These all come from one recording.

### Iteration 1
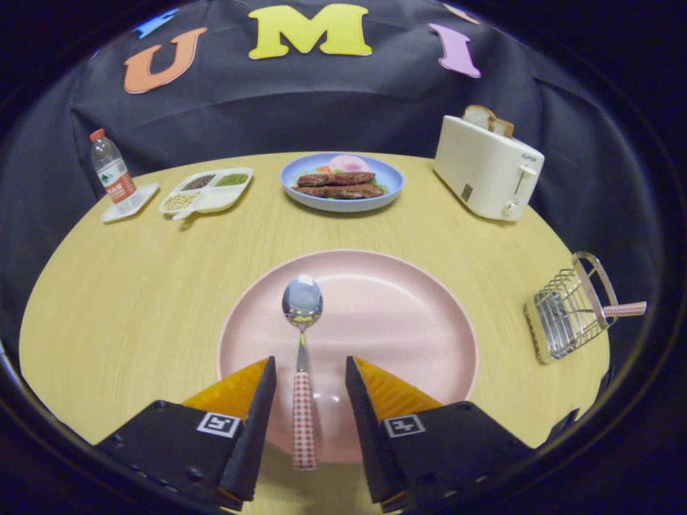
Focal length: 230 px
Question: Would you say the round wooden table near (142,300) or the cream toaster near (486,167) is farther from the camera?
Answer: The cream toaster.


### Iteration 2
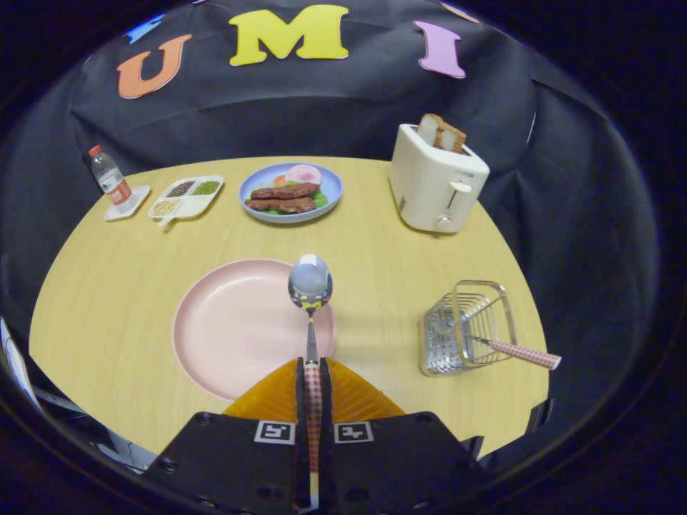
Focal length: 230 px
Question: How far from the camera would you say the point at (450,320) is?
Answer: 228 mm.

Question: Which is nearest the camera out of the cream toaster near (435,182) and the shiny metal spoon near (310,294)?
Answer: The shiny metal spoon.

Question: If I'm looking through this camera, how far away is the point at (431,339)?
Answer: 241 mm.

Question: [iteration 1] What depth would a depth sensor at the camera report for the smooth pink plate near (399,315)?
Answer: 195 mm.


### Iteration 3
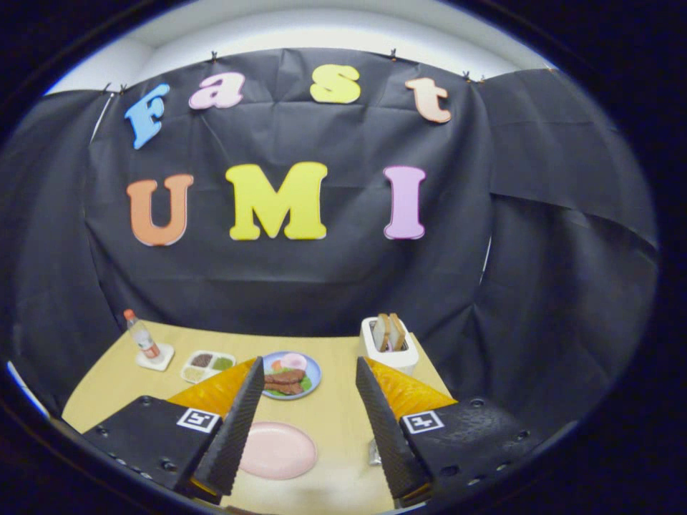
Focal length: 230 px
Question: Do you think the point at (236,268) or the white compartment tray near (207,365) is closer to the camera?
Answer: The white compartment tray near (207,365).

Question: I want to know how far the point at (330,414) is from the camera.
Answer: 437 mm.

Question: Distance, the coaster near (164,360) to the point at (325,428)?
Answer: 531 mm.

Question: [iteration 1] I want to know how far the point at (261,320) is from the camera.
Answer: 174 mm.

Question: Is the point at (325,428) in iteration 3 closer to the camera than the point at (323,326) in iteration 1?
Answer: No.

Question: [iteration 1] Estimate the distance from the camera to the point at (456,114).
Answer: 517 mm.

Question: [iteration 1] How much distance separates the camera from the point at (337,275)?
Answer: 220 mm.

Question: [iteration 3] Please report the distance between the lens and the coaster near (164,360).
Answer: 475 mm.

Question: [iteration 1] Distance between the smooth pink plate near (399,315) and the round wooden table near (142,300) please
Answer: 269 mm.

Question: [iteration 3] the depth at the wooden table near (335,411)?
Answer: 449 mm.

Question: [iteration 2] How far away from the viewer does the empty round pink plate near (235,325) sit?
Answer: 248 mm.

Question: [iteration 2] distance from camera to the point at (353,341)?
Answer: 259 mm.

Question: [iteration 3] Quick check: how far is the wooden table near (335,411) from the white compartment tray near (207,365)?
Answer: 391 mm.

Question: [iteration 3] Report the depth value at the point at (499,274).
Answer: 768 mm.

